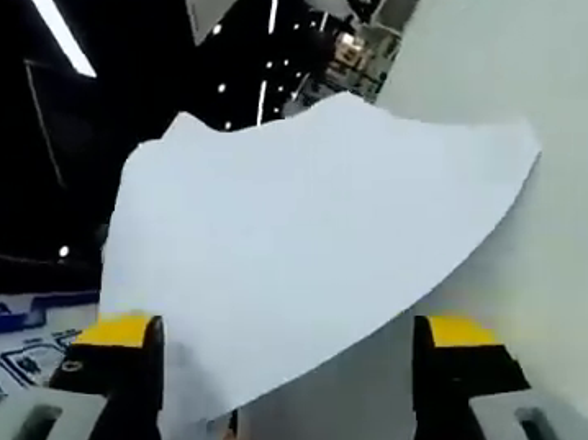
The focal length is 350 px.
What is the Euclidean distance between pixel (421,84) and pixel (556,332)? In centimetres, please. 39.7 centimeters
Give me the depth of pixel (564,208). In centimetres, please. 8.9 centimeters
Which is at less depth: pixel (421,84) or pixel (506,112)? pixel (506,112)
For pixel (546,4) and pixel (528,228), how much farther from the camera is the first? In centimetres, please. 3.0 centimeters
Estimate how far from the lens pixel (502,262) is. In centimetres, please. 11.3 centimeters
If you measured straight from pixel (506,112) to pixel (546,4) with a ruler, what would you get? In centimetres, please. 8.0 centimeters
What's the depth of pixel (556,332) in this frame? In centimetres, please. 7.2 centimeters
Calculate the distance from pixel (564,208) to pixel (528,228). In centimetres, please. 1.8 centimeters
